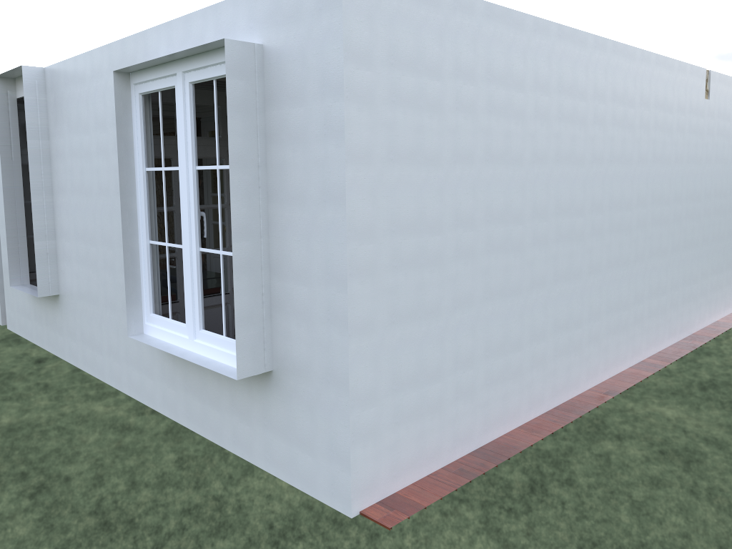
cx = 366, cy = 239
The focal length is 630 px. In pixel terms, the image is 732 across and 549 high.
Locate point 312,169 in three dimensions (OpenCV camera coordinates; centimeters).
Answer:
(-30, -39, 352)

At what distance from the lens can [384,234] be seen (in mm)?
3574

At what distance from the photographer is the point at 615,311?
5787 millimetres

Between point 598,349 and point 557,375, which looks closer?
point 557,375

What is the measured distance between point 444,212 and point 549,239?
1.32m

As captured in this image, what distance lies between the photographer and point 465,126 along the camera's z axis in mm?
4036

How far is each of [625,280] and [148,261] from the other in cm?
422

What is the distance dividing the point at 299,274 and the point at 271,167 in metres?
0.67

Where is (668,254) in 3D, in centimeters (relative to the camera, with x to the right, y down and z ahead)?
(315, 16, 660)

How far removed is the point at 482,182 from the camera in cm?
421

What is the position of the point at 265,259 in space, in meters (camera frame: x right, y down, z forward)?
(-0.61, 0.12, 3.86)

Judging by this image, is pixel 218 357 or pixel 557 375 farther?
pixel 557 375

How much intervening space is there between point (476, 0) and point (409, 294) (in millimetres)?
1918

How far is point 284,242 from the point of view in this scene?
12.4 ft

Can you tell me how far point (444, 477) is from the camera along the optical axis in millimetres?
3966

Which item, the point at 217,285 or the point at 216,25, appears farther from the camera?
the point at 217,285

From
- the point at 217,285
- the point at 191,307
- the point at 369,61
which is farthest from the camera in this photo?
the point at 217,285

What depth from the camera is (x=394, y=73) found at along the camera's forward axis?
3549mm

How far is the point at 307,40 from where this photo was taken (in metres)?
3.46

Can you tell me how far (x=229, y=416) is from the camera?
4.38m

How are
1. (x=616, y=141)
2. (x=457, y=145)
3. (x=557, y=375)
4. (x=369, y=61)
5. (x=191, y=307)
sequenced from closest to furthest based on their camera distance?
(x=369, y=61)
(x=457, y=145)
(x=191, y=307)
(x=557, y=375)
(x=616, y=141)

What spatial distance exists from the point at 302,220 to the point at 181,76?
4.62ft

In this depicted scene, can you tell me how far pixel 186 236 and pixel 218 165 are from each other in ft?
1.97
